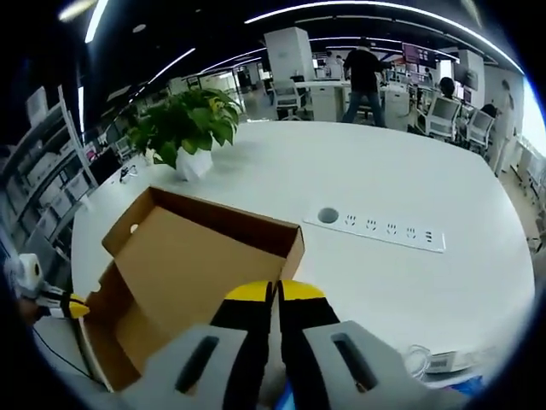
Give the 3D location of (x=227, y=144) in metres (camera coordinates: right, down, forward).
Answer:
(-0.207, -0.254, 0.754)

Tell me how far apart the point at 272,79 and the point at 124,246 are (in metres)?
5.771

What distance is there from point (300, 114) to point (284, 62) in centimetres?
265.2

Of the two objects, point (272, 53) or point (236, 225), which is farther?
point (272, 53)

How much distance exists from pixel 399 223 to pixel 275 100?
3176 mm

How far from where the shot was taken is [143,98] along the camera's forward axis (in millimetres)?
4074

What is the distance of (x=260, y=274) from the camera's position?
0.544 feet

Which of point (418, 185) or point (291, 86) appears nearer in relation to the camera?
point (418, 185)

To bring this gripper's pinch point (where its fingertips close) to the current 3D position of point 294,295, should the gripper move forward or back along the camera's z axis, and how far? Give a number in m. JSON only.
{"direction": "back", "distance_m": 0.037}

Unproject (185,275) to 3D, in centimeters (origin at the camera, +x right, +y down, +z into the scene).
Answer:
(-10.0, 8.4, 17.4)

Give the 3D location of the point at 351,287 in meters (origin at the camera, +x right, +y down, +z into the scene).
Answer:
(0.113, 0.124, 0.222)

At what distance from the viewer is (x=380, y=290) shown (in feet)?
0.669

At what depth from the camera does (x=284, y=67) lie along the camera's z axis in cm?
412.5

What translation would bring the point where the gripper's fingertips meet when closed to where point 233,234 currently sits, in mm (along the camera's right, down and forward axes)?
(-58, -18, 73)

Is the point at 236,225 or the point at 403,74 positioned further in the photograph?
the point at 403,74

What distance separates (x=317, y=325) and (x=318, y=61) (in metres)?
6.419

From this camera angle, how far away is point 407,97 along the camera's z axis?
5.678 feet

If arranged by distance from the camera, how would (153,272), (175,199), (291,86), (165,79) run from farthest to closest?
(165,79) > (291,86) > (175,199) > (153,272)

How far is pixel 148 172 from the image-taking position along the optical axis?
761mm

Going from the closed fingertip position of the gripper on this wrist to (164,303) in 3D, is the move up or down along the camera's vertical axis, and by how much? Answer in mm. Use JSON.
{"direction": "down", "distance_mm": 58}

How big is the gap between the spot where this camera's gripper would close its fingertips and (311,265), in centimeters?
15.3

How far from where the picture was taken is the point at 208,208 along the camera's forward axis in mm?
201

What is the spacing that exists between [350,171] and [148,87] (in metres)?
6.803

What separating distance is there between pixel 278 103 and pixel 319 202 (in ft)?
10.020

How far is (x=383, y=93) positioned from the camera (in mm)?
1887

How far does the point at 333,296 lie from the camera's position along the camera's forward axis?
0.219 meters

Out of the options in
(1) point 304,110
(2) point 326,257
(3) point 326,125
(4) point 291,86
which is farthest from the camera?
(1) point 304,110
